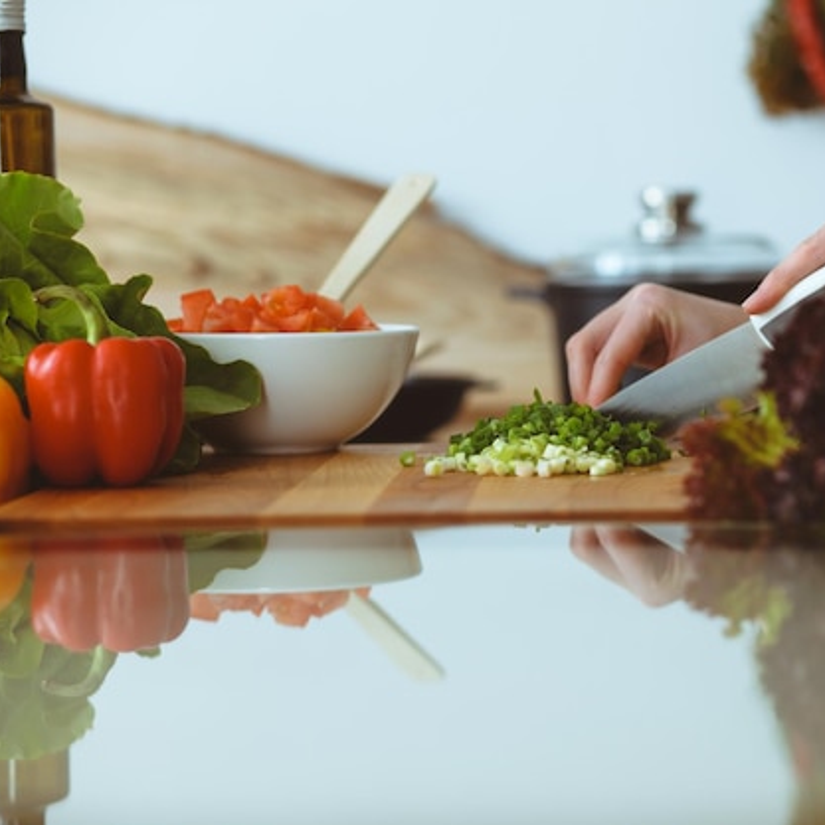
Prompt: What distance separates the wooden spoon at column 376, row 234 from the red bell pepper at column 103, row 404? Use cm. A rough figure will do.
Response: 36 cm

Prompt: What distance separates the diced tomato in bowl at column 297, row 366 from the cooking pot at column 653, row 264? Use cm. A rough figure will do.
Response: 87 cm

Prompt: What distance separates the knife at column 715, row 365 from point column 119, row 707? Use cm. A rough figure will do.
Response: 60 cm

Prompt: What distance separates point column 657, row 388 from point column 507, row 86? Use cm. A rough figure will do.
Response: 135 cm

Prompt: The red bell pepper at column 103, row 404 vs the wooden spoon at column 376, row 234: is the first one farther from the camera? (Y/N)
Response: N

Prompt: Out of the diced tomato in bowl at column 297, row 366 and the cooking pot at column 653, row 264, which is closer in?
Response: the diced tomato in bowl

